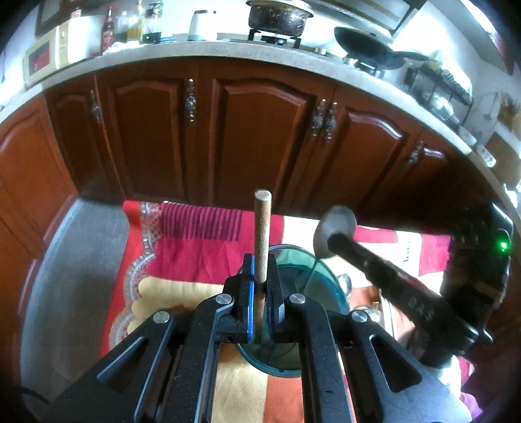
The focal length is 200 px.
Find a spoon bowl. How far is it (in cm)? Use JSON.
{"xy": [335, 219], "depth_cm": 15.8}
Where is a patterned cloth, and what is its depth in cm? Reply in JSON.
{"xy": [195, 254], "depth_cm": 30.1}
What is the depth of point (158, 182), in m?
0.780
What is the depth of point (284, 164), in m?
0.701
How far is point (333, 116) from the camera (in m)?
0.544
